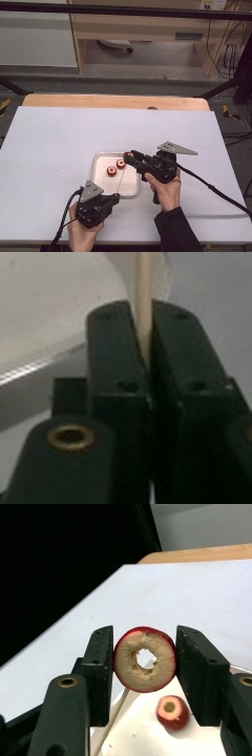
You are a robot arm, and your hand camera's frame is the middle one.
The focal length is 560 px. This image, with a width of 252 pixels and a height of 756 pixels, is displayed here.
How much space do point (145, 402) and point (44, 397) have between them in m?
0.08

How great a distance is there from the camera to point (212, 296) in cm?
20.6

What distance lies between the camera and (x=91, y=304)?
179 millimetres

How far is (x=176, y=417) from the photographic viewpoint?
76 mm

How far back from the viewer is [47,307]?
0.17 meters

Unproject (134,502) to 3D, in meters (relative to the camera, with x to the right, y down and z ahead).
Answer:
(0.001, 0.017, 0.080)

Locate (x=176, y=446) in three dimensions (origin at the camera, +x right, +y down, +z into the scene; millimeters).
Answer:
(6, 9, 76)

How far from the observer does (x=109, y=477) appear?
6.4cm

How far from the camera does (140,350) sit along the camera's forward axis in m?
0.09

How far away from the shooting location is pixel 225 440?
0.234 ft

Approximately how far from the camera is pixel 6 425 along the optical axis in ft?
0.49

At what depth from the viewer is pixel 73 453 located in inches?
2.64

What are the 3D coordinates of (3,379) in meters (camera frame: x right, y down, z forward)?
(-0.030, 0.000, 0.134)
